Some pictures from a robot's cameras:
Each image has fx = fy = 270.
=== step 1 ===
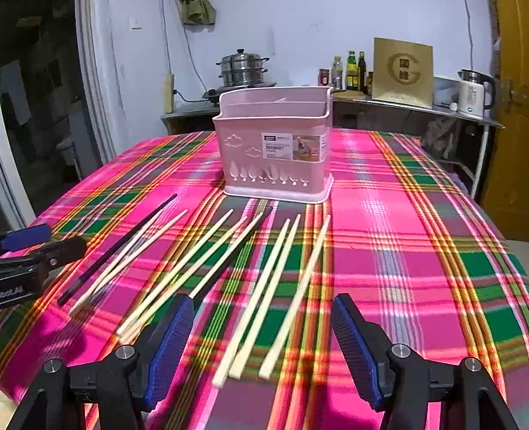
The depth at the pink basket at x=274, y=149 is 12.5 in.
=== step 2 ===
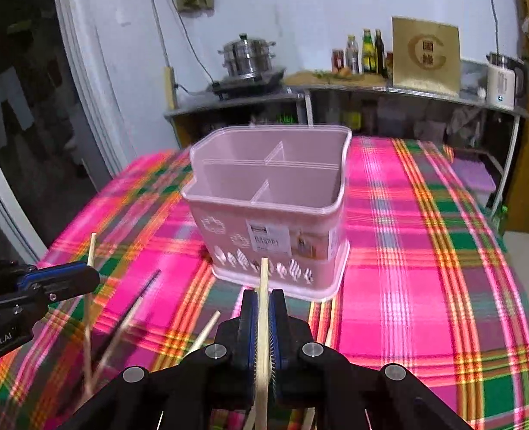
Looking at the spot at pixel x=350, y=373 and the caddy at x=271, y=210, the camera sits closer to the spot at pixel x=350, y=373.
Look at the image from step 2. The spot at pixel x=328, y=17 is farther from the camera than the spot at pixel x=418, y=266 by 34.4 in.
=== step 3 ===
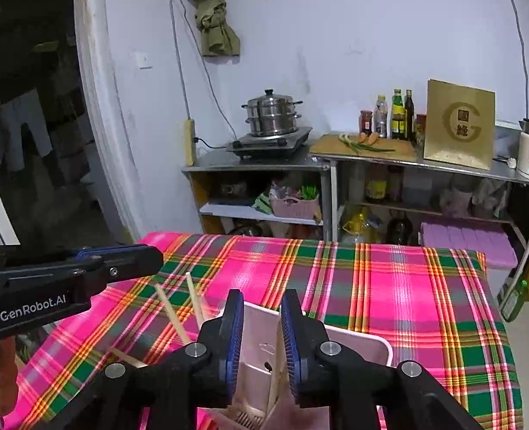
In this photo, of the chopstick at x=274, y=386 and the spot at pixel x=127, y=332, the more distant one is the spot at pixel x=127, y=332.
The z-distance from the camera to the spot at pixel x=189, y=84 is 48.9 in.
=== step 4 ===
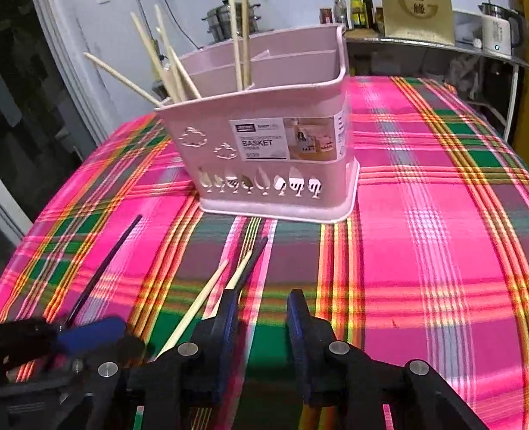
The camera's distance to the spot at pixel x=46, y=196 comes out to 87.4 in.
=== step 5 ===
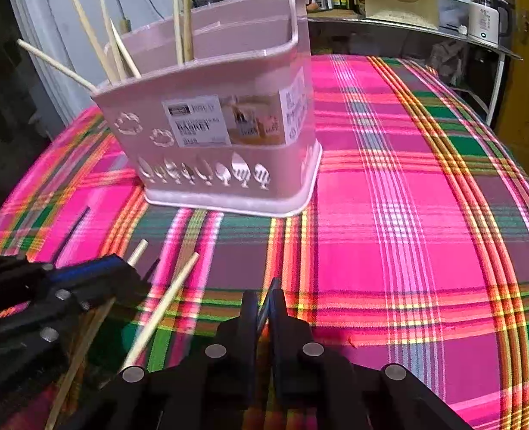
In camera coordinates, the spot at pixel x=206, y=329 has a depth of 5.4 in.
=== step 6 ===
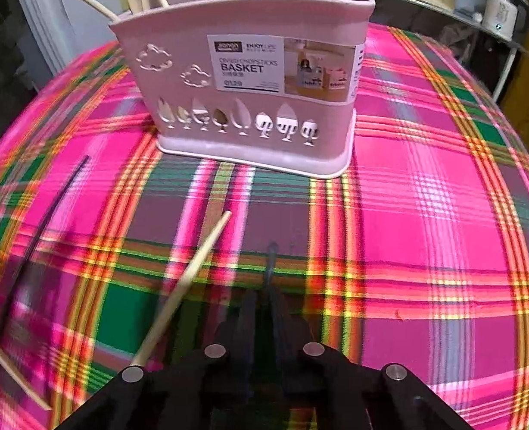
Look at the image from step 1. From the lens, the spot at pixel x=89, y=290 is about 8.9 in away.
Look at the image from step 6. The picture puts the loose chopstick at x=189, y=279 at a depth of 5.3 in.
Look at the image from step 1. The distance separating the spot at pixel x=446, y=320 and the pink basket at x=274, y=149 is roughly 10.2 in.
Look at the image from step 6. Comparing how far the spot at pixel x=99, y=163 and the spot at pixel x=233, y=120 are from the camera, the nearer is the spot at pixel x=233, y=120.
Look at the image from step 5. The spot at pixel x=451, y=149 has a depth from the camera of 8.0 in.
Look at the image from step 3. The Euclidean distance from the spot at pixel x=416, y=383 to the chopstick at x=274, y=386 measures 5.7 in.
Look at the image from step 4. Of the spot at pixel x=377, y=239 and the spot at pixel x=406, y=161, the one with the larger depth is the spot at pixel x=406, y=161.
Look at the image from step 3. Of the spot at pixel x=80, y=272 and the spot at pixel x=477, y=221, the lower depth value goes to the spot at pixel x=80, y=272.
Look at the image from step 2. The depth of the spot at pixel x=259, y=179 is 9.8 in.
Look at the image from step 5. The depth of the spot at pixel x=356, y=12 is 33.5 in.
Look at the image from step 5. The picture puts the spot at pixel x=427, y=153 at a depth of 8.0 in.
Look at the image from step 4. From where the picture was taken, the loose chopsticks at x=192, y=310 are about 6.9 in away.
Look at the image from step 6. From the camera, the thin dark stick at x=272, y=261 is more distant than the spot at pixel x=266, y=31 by 1.5 in.
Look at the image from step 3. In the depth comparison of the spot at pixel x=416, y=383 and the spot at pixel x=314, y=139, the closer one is the spot at pixel x=416, y=383.
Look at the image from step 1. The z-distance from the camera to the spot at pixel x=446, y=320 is 6.4 in.
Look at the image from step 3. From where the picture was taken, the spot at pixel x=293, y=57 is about 50.7 in away.
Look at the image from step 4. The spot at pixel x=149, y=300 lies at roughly 7.5 in from the camera.
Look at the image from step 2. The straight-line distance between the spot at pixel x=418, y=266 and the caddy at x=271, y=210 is 7.3 in.
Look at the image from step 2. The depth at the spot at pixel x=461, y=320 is 7.5 in.
